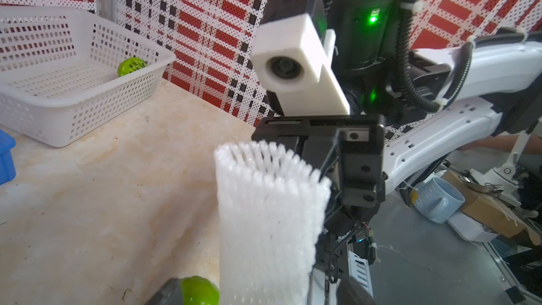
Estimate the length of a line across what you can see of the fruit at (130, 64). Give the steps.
Real size ≈ 5.7 cm
Endpoints: (117, 70), (142, 60)
Size in the image = sqrt((142 - 117)^2 + (70 - 60)^2) = 27 px
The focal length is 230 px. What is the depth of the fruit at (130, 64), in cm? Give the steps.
Depth = focal length * real size / size in the image = 230 * 5.7 / 27 = 48.6 cm
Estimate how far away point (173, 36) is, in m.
0.678
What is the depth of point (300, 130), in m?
0.175
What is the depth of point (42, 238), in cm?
26.5
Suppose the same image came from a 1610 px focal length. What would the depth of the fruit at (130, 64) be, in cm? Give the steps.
Depth = focal length * real size / size in the image = 1610 * 5.7 / 27 = 339.9 cm
